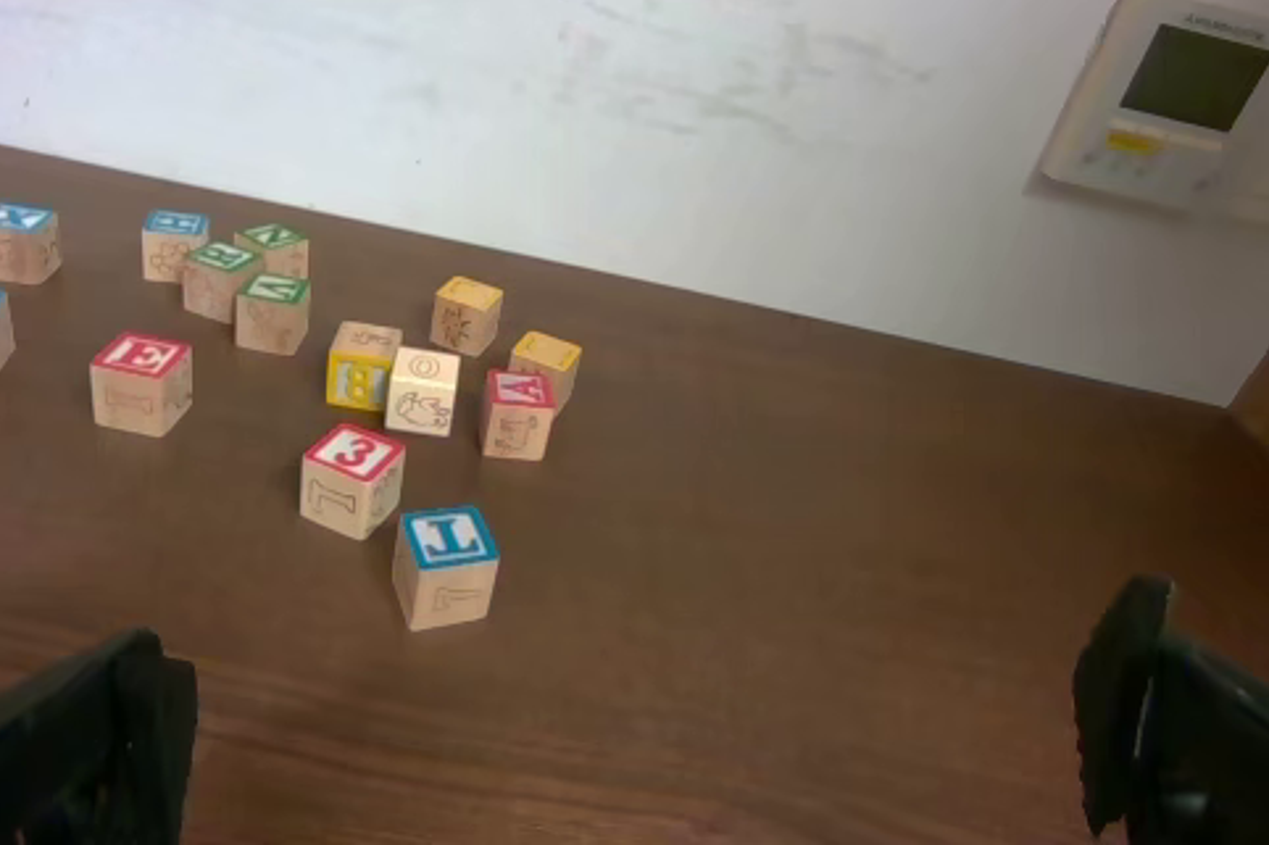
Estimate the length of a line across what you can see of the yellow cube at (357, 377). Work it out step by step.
True span ~ 4.0 cm
Edge pixels: (351, 405), (370, 326)
Apparent span = sqrt((370 - 351)**2 + (405 - 326)**2) = 81 px
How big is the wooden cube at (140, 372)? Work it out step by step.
True span ~ 4.2 cm
Edge pixels: (140, 335), (140, 433)
Apparent span = 433 - 335 = 98 px
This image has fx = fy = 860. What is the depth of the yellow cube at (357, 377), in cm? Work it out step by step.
Distance = focal length * true span / apparent span = 860 * 4.0 / 81 = 42.5 cm
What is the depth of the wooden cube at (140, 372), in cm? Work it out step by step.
Distance = focal length * true span / apparent span = 860 * 4.2 / 98 = 36.9 cm
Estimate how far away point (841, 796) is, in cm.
29.0
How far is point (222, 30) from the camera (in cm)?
55.0
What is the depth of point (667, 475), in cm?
42.8
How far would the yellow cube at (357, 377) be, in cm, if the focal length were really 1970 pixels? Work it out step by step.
Distance = focal length * true span / apparent span = 1970 * 4.0 / 81 = 97.3 cm
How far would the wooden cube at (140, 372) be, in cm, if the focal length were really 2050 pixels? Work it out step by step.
Distance = focal length * true span / apparent span = 2050 * 4.2 / 98 = 87.9 cm
